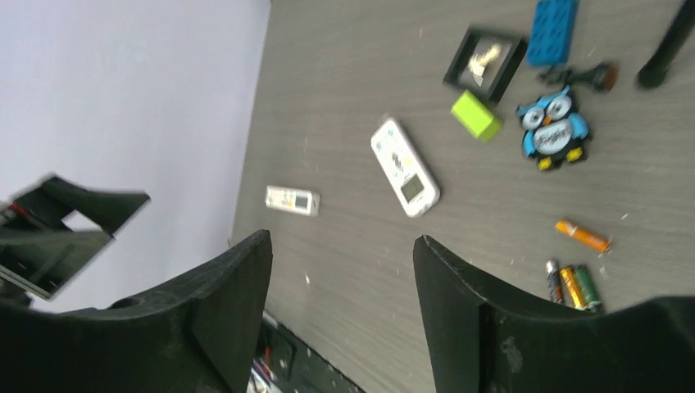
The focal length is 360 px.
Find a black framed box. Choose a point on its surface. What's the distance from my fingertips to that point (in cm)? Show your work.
Where the fingertips would meet: pixel (342, 237), depth ≈ 14.9 cm
Black framed box: pixel (491, 52), depth ≈ 38.2 cm
Forward = object depth − fingertip depth = 38.2 − 14.9 = 23.3 cm
Right of the fingertips ≈ 15.7 cm
Down from the fingertips ≈ -17.4 cm
Straight-line distance = √(forward² + right² + down²) = √(23.3² + 15.7² + (-17.4)²) = 33.0 cm
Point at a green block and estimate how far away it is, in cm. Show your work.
Pixel: (474, 115)
Opposite edges: (458, 100), (494, 135)
Apparent size = √((494 − 458)² + (135 − 100)²) = 50 px
Actual size ≈ 5.5 cm
Depth = focal length × actual size / apparent size = 360 × 5.5 / 50 = 39.6 cm
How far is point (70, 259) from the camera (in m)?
0.344
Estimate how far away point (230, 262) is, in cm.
10.3
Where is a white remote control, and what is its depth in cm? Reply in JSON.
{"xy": [413, 184], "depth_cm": 43.0}
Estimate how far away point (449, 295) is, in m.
0.096
